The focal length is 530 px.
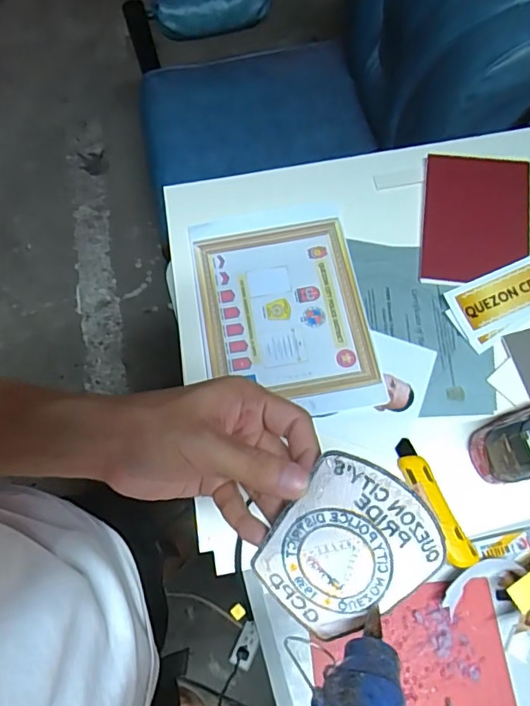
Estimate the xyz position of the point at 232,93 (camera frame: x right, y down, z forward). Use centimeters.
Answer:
(-7.4, -59.5, 121.4)

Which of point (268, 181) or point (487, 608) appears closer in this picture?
point (487, 608)

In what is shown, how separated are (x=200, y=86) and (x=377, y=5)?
424mm

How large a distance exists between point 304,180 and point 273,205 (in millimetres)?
60

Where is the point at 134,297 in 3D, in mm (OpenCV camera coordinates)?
(-377, -160, 1529)

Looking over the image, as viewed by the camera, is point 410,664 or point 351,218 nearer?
point 410,664

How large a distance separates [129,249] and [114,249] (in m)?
0.055

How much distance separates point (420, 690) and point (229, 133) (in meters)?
1.088

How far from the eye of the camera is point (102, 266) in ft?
5.223

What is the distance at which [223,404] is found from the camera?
0.999 feet

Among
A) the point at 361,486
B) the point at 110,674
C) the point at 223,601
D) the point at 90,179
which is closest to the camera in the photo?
the point at 361,486

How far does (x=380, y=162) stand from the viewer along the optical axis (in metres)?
0.771

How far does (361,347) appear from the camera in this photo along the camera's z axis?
2.188 ft

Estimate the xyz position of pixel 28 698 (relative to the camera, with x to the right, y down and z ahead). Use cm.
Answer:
(-13.1, 19.2, 29.3)

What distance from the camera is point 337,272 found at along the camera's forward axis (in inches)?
27.96

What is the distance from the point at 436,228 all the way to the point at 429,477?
1.146 ft

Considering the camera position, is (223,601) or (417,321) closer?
(417,321)

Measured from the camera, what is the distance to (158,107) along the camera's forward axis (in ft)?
4.245

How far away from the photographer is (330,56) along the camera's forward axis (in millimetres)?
1304

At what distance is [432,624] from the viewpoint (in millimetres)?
554

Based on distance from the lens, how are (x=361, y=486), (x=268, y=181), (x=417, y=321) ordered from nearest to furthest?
(x=361, y=486) → (x=417, y=321) → (x=268, y=181)

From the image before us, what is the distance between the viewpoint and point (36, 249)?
1.614m

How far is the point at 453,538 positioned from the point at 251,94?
3.418ft
